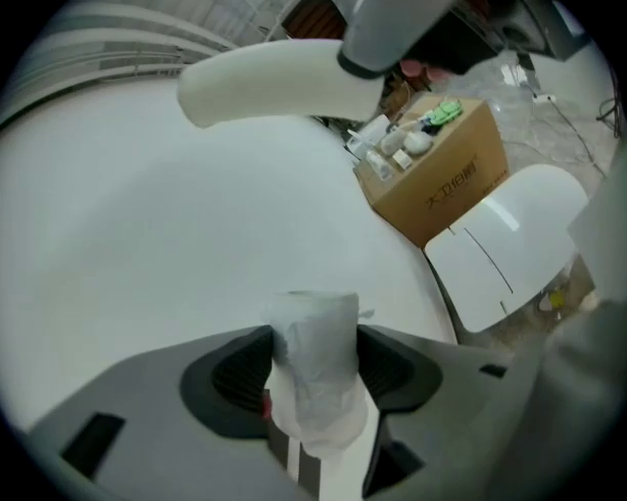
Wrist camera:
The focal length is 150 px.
| depth of the old roll located at <311, 323> | 7.2cm |
| sensor-to-pixel <422, 267> distance | 78.2cm |
| pixel <335, 291>/pixel <402, 326> closer to camera | Pixel <335, 291> |
| estimated depth of pixel <395, 178> | 66.9cm |
| deeper of pixel <214, 283> and pixel <358, 219> | Pixel <358, 219> |
| pixel <232, 148> depth | 37.0cm |
